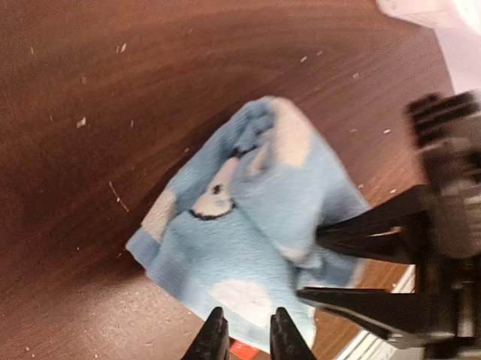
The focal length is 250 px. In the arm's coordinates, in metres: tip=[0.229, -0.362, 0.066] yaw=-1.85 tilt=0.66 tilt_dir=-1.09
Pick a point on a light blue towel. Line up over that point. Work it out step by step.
Light blue towel: at (224, 239)
Where the gripper would land: (215, 288)
Offset right in the image ≈ 0.004 m
Offset up in the image ≈ 0.027 m
Image right, in the arm's axes = (cos(yaw), sin(yaw)) = (cos(-1.85), sin(-1.85)) = (-0.276, -0.961)
Image up, in the arm's axes = (-sin(yaw), cos(yaw)) = (0.961, -0.276)
Move = offset right × image right + offset up × image up = 0.004 × (-0.276, -0.961) + 0.027 × (0.961, -0.276) = (0.025, -0.011) m
New position = tip + move = (0.229, -0.362) + (0.025, -0.011) = (0.254, -0.373) m
Length of the move = √(0.025² + (-0.011)²) = 0.027 m
Already lined up (within 0.02 m)? 0.027 ≥ 0.02, so no
